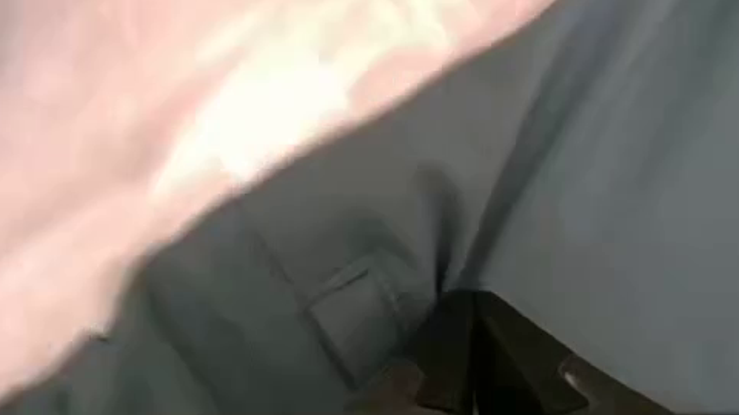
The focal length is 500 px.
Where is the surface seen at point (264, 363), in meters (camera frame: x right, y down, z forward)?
(-0.023, 0.035, 0.112)

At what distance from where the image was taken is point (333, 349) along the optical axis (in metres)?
0.11

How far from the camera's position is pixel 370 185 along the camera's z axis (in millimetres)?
114

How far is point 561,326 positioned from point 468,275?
0.03m

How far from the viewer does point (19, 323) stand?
10.9 cm

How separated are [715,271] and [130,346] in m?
0.15

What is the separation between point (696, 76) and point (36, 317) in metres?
0.17

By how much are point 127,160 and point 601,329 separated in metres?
0.12

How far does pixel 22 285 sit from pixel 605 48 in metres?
0.14

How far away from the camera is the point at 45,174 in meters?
0.11

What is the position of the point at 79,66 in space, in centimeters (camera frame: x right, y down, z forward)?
(-6.0, -2.9, 11.1)

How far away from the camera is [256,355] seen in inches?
4.41

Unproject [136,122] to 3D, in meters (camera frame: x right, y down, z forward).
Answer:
(-0.049, -0.018, 0.113)

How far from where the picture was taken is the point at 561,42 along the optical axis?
12.1cm

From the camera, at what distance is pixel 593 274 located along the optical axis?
124 millimetres

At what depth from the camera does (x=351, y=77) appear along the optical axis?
116 millimetres

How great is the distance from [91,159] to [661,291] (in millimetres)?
141

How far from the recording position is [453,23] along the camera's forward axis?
11.9cm
